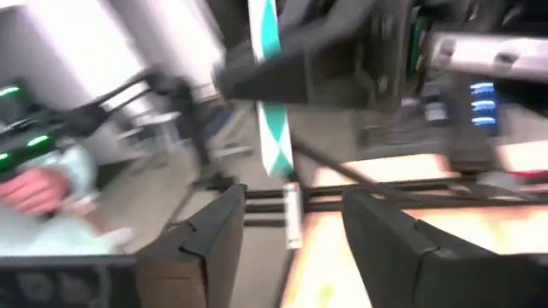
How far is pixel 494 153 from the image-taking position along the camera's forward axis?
483 millimetres

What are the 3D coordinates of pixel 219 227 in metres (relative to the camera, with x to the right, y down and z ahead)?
(-0.013, 0.019, 0.070)

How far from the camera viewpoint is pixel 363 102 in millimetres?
126

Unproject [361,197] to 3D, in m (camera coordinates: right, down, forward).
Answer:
(0.030, 0.015, 0.093)

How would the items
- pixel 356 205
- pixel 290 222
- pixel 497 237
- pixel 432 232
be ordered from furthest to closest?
pixel 290 222
pixel 497 237
pixel 356 205
pixel 432 232

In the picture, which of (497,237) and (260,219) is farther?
(260,219)

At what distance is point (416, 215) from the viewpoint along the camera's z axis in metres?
0.60

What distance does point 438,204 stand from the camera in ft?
1.92

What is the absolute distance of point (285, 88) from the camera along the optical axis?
115 mm

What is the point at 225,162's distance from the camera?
304.5 cm

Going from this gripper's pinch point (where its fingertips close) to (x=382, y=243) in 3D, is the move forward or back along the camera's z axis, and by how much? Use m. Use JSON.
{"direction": "back", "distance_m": 0.033}

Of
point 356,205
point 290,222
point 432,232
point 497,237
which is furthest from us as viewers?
point 290,222

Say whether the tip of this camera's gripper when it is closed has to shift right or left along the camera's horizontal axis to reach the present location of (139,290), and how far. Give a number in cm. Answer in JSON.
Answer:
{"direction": "left", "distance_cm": 2.7}

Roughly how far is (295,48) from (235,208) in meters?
0.07

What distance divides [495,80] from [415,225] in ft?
0.22

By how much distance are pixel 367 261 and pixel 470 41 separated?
0.08 meters

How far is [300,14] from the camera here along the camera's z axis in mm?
112

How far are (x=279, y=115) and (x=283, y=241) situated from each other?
60.6 centimetres

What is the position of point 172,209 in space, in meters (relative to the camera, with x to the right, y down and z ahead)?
(-1.001, 0.560, 2.773)

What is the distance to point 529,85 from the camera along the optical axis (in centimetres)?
9.2

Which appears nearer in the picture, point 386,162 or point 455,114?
point 455,114

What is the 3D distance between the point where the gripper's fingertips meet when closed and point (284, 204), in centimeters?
69.2

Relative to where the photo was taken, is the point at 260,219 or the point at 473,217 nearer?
the point at 473,217

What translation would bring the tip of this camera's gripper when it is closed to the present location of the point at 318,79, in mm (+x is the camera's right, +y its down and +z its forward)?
(8, -49, 7)

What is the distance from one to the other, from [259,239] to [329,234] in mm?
184

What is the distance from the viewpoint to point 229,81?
109mm

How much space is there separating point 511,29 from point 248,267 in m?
0.67
